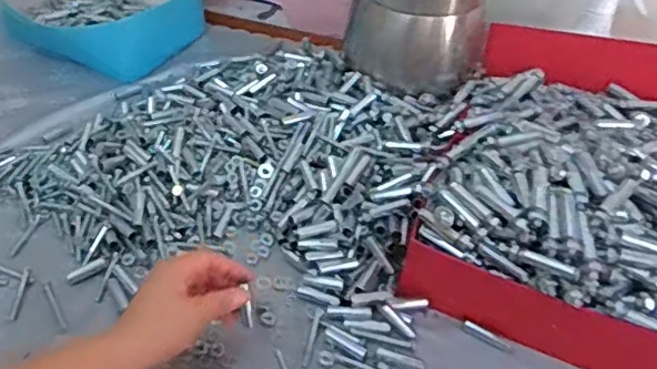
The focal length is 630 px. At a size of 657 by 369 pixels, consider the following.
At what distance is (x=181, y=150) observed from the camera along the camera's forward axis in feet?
2.310

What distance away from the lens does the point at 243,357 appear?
22.53 inches

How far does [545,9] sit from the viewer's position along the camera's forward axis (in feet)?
3.123

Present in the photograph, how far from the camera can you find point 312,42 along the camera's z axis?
3.014 ft

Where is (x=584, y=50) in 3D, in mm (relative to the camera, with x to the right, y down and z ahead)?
(314, -175, 871)

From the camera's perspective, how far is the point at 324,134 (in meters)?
0.740

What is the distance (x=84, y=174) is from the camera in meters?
0.679

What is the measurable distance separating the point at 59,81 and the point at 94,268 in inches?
14.06

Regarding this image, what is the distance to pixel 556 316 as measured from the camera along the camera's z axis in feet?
2.104

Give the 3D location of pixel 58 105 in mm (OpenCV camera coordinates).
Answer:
(-367, -105, 799)

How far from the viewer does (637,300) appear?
1.844 feet

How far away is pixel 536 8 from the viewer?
95.7cm

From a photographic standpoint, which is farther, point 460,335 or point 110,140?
point 110,140

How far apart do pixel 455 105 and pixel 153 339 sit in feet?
1.552

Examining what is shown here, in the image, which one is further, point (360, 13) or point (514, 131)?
point (360, 13)

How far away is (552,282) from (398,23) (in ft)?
1.163

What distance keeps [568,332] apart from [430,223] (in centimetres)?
16.0

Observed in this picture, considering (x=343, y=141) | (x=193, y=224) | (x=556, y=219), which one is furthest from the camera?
(x=343, y=141)

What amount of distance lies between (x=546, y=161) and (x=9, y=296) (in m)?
0.511

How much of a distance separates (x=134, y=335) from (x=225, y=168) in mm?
277

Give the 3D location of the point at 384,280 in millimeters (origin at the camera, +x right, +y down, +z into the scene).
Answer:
(48, 91, 651)

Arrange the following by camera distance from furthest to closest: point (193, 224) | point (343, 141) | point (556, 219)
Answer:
point (343, 141)
point (193, 224)
point (556, 219)
